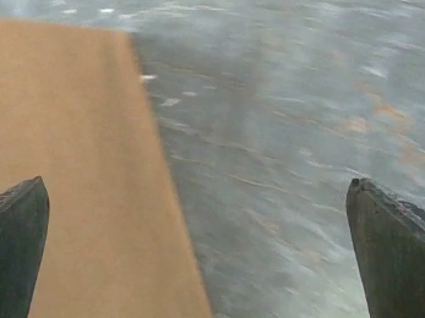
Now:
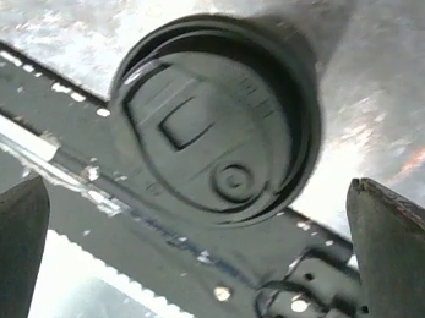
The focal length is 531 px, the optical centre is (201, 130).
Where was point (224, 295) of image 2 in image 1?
out of view
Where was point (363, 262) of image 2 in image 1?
on the gripper
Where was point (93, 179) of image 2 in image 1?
out of view
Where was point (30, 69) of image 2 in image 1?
out of view
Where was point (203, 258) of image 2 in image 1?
out of view
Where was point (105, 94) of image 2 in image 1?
out of view
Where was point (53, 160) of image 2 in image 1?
out of view
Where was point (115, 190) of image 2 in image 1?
out of view
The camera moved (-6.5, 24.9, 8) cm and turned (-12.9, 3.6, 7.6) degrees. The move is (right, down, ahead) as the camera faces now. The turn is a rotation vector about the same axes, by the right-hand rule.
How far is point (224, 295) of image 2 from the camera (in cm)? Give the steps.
Match in image 1: out of view, so can't triangulate
Depth ≈ 36.6 cm
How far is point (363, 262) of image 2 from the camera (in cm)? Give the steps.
Match in image 1: it moves with the camera, so can't triangulate
Depth ≈ 13.6 cm
